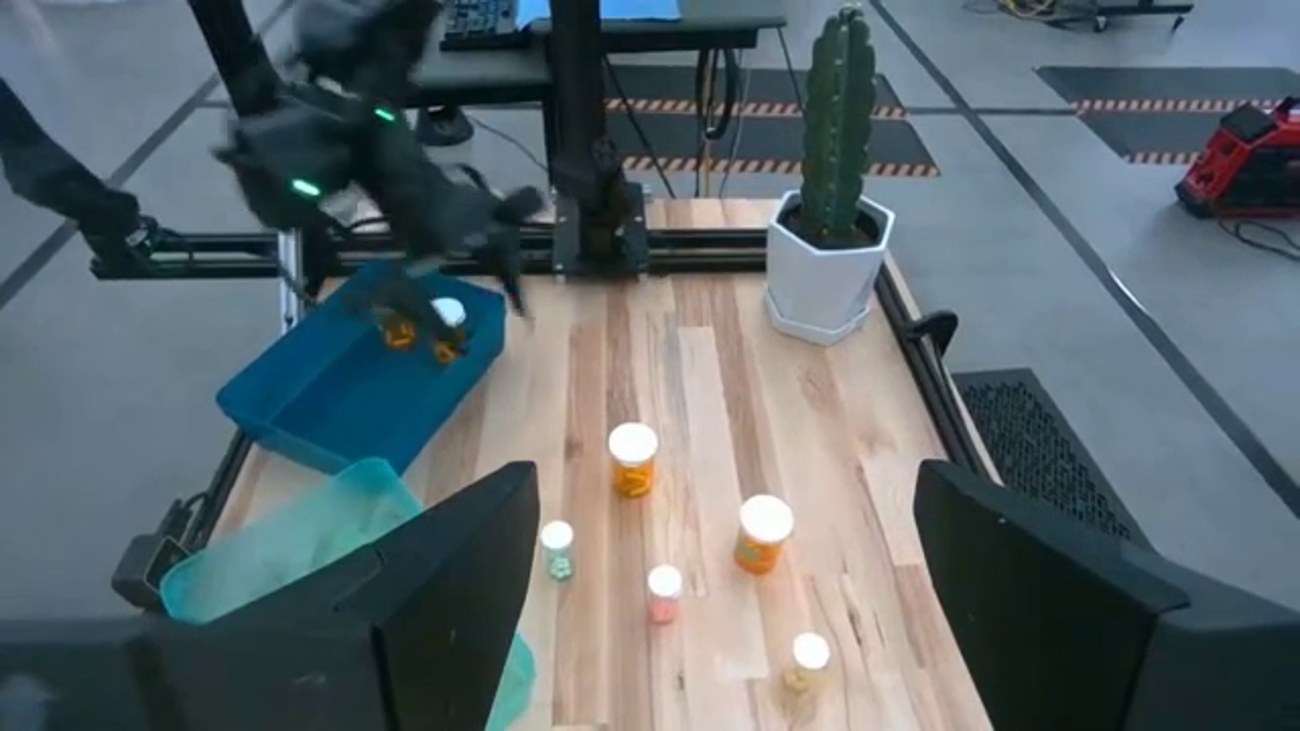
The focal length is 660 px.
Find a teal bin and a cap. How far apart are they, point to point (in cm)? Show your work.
Teal bin: at (362, 504), depth: about 61.1 cm
Cap: at (764, 510), depth: about 57.2 cm
Difference across the image: about 36.9 cm
Depth difference = 61.1 - 57.2 = 3.9 cm
Total distance = sqrt(difference across the image^2 + depth difference^2) = sqrt(36.9^2 + 3.9^2) = 37.1 cm
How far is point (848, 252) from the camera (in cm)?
71.3
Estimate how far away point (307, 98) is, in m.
0.471
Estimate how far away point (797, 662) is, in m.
0.493
